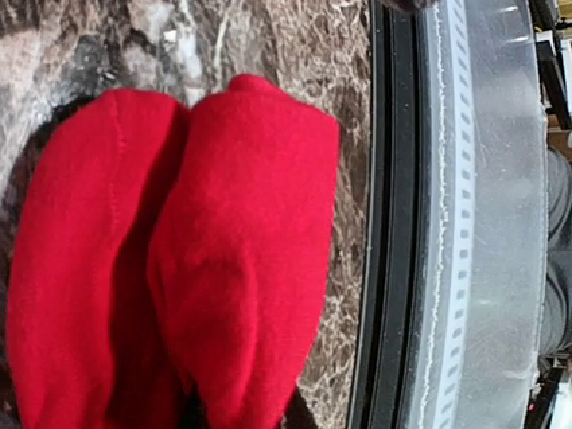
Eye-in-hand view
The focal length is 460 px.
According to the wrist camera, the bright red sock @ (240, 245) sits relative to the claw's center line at 4cm up.
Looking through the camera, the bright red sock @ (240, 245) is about 7cm away.
